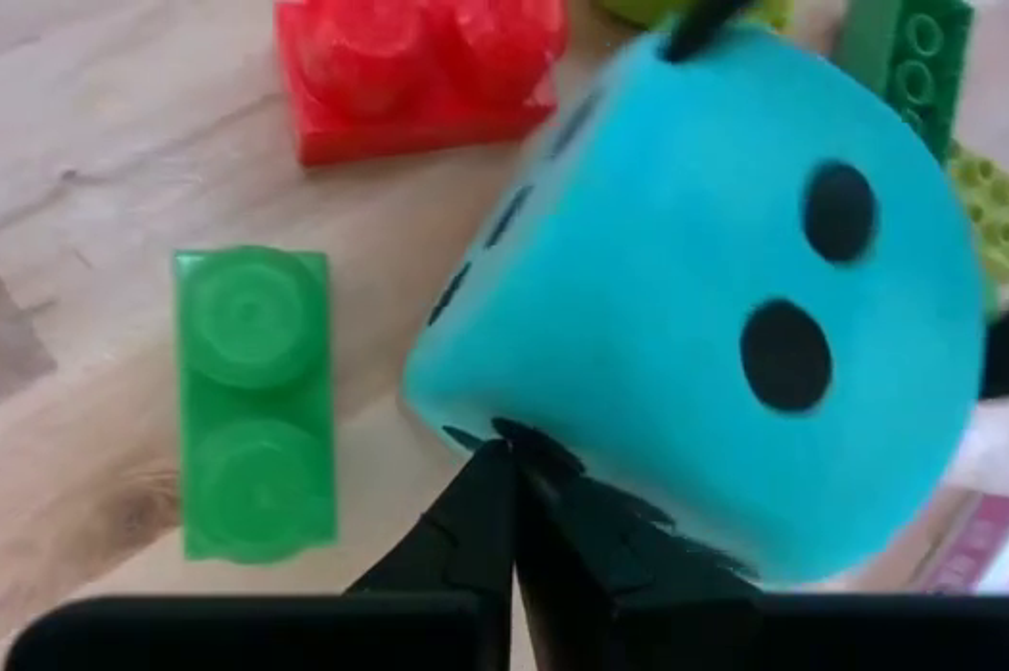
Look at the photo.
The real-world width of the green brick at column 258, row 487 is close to 1.1 inches.
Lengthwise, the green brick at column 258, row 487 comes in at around 2.3 inches.
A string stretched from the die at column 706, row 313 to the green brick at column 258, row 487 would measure 3.2 inches.
